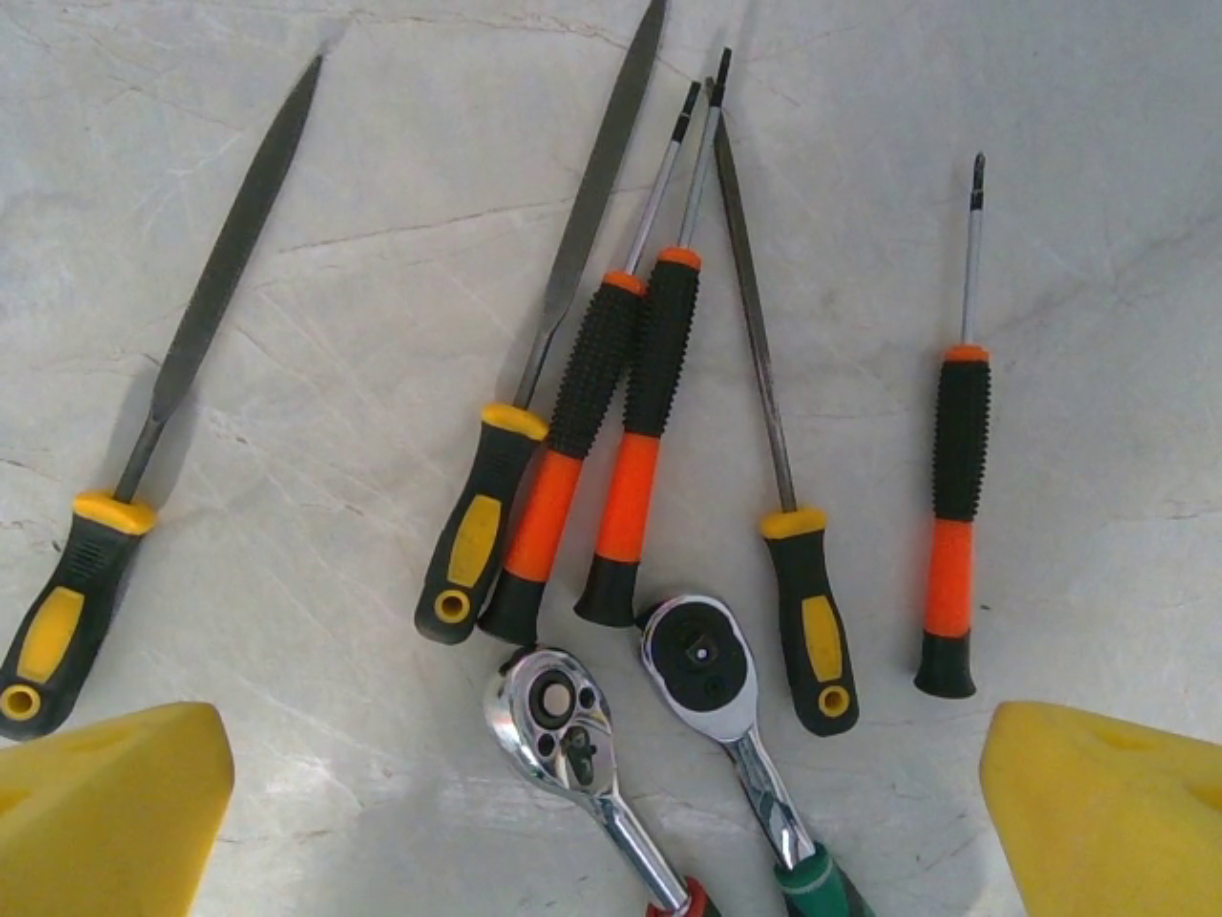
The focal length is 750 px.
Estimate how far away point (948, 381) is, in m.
0.198
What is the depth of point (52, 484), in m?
0.181
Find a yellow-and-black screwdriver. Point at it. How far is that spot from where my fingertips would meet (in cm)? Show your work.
Where the fingertips would meet: pixel (606, 745), depth ~ 9.3 cm
Yellow-and-black screwdriver: pixel (821, 686), depth ~ 19.4 cm
Forward = object depth - fingertip depth = 19.4 - 9.3 = 10.1 cm
Right of the fingertips ~ 5.7 cm
Down from the fingertips ~ 2.3 cm
Total distance = sqrt(forward**2 + right**2 + down**2) = sqrt(10.1**2 + 5.7**2 + 2.3**2) = 11.8 cm
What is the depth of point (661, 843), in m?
0.211
